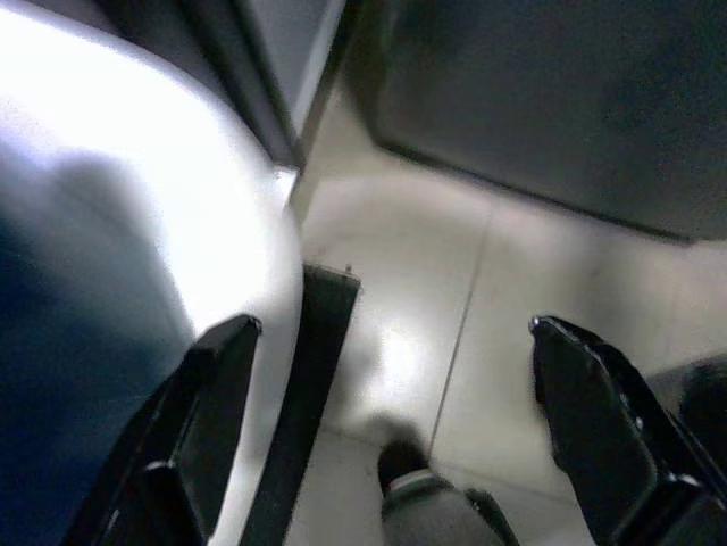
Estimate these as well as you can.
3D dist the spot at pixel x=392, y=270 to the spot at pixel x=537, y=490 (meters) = 0.364
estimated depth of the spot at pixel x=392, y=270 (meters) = 0.693
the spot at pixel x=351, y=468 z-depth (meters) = 0.638
